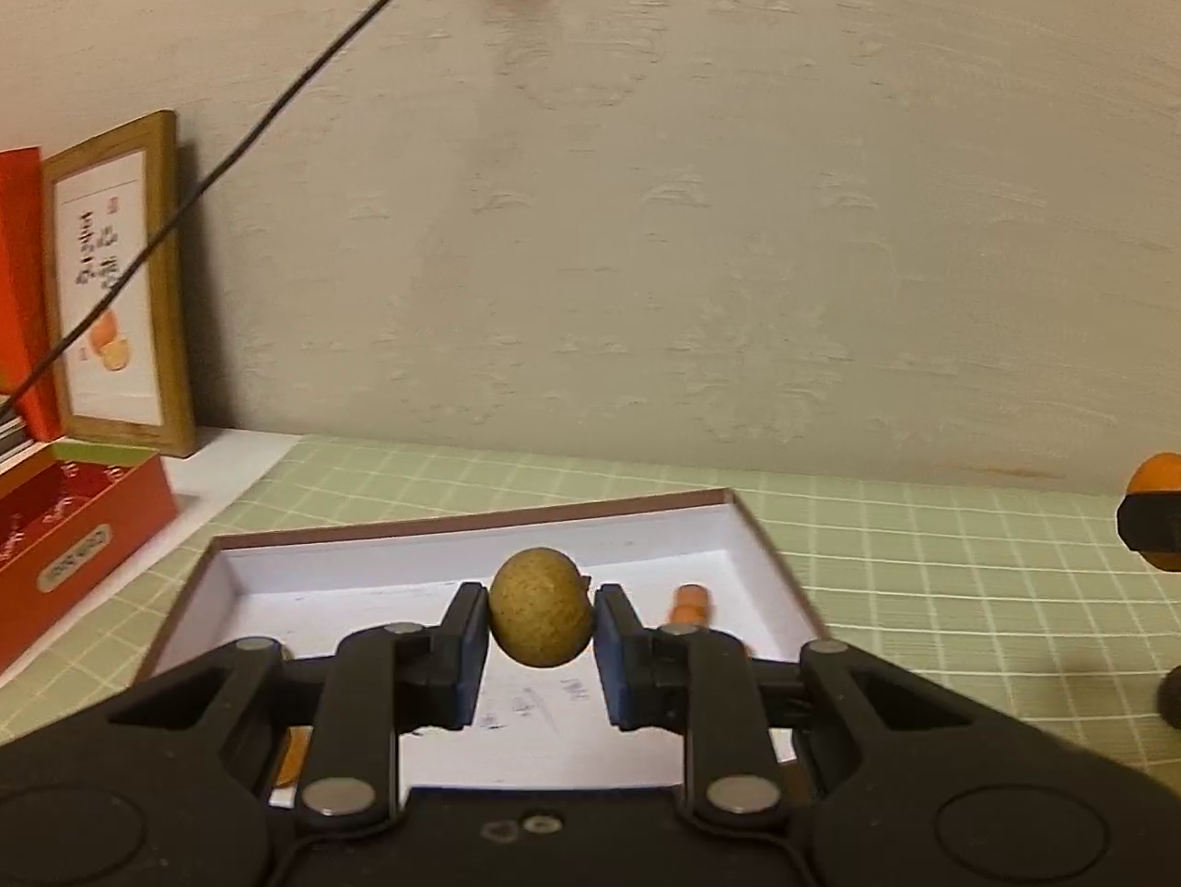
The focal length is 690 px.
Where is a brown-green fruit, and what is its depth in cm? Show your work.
Location: (537, 595)
Edge pixels: (533, 548), (547, 667)
Size in the image = √((547 − 533)² + (667 − 548)²) = 120 px
Actual size ≈ 2.6 cm
Depth = focal length × actual size ÷ size in the image = 690 × 2.6 ÷ 120 = 14.9 cm
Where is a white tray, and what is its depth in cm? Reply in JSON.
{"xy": [296, 586], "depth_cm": 40.9}
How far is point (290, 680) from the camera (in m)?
0.091
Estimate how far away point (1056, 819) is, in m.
0.046
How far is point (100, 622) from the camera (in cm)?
38.0
